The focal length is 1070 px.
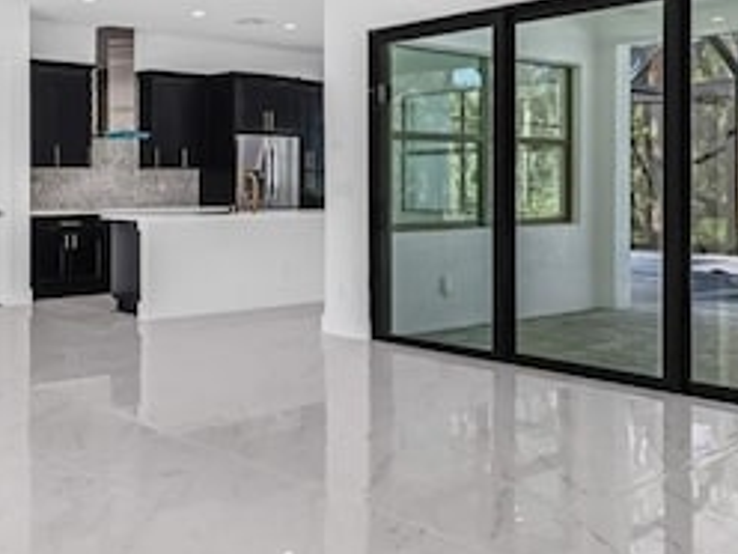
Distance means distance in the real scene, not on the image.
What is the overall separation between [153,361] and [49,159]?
14.1ft

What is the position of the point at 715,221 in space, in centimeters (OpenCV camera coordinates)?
(178, -29, 566)

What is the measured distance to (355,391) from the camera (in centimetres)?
579

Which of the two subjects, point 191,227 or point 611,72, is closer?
point 611,72

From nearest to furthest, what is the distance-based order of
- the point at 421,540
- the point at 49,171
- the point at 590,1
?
1. the point at 421,540
2. the point at 590,1
3. the point at 49,171

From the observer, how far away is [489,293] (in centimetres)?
690

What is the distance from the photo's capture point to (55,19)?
1036 centimetres

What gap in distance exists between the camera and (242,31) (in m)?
11.1

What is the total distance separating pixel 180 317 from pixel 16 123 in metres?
2.50

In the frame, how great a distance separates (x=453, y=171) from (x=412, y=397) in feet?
6.80

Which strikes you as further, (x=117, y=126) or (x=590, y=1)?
(x=117, y=126)

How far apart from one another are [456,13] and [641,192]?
5.79ft

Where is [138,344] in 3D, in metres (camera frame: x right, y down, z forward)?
(-1.63, 0.47, 7.47)

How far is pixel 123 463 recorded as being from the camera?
4.25 metres

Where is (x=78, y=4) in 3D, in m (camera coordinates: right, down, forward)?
(-2.63, -2.47, 9.48)

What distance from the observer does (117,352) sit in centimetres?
706

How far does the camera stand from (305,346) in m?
7.30

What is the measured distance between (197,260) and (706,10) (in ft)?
15.7

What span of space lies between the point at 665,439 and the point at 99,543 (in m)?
2.58

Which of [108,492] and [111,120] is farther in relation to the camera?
[111,120]

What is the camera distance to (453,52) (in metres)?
7.11

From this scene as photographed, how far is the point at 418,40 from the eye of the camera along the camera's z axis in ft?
23.8

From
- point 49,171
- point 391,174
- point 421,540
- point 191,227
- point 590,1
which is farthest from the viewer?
point 49,171
